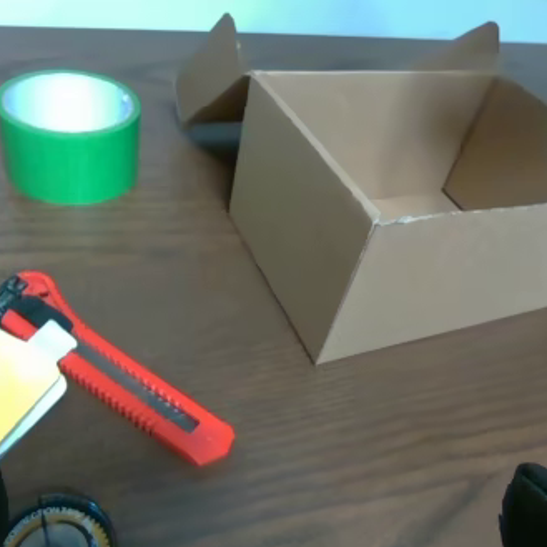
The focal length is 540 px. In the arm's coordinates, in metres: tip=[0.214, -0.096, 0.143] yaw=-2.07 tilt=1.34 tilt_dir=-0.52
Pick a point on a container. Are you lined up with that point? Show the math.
Container: at (446, 250)
Going straight down, the gripper lands: below the picture
Gap right in the picture ≈ 0.104 m
Gap up in the picture ≈ 0.174 m
Picture right, in the arm's axes = (cos(yaw), sin(yaw)) = (cos(-2.07), sin(-2.07)) = (-0.479, -0.878)
Picture up, in the arm's axes = (-sin(yaw), cos(yaw)) = (0.878, -0.479)
Move = gap right * picture right + gap up * picture up = 0.104 * (-0.479, -0.878) + 0.174 * (0.878, -0.479) = (0.103, -0.175) m
New position = tip + move = (0.214, -0.096) + (0.103, -0.175) = (0.317, -0.271) m
Distance to move = sqrt(0.103^2 + (-0.175)^2) = 0.203 m
Lined up (within 0.02 m)? 0.203 >= 0.02, so no
